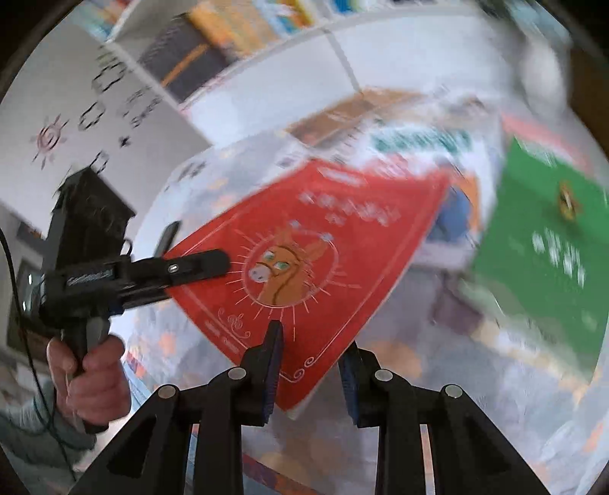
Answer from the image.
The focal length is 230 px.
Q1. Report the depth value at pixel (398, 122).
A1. 10.2 inches

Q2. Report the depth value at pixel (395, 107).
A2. 11.2 inches

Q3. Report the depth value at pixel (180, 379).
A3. 10.4 inches

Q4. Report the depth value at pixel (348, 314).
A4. 4.6 inches

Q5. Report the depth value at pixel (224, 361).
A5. 9.5 inches

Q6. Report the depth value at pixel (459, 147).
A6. 7.6 inches

